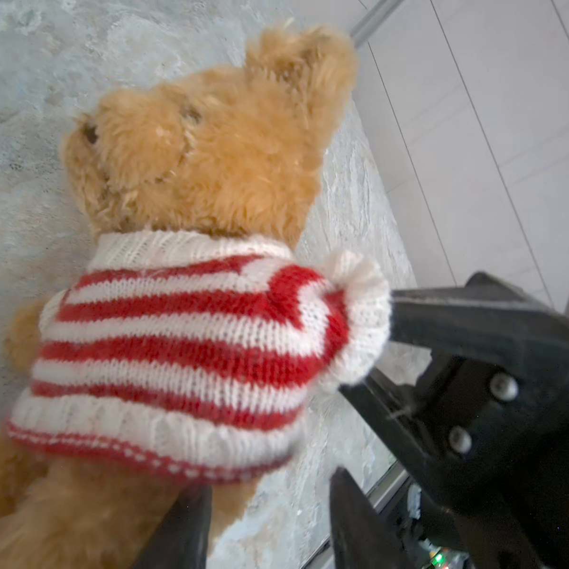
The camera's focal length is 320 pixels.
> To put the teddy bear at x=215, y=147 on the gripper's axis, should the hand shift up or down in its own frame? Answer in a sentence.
In the gripper's own frame, the vertical direction toward the teddy bear at x=215, y=147 is up.
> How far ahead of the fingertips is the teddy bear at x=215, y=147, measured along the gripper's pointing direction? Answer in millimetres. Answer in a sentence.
Projected onto the approach axis, the distance from the fingertips to the teddy bear at x=215, y=147 comes to 64 millimetres.
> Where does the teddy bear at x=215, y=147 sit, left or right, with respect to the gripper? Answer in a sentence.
With the gripper as reference, the teddy bear at x=215, y=147 sits to the left.
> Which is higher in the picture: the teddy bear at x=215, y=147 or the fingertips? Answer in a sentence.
The teddy bear at x=215, y=147 is higher in the picture.
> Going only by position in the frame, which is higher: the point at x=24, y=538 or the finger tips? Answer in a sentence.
In the frame, the finger tips appear higher than the point at x=24, y=538.
